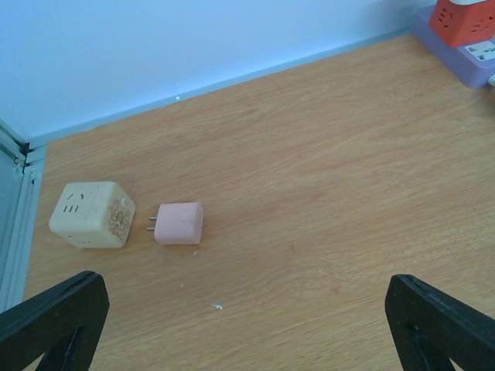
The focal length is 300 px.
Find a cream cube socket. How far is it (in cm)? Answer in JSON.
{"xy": [93, 212], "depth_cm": 29.2}
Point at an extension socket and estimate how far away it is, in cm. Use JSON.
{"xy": [472, 62], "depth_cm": 37.8}
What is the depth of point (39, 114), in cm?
45.3
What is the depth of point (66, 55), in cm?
39.2
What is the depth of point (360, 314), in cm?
26.1
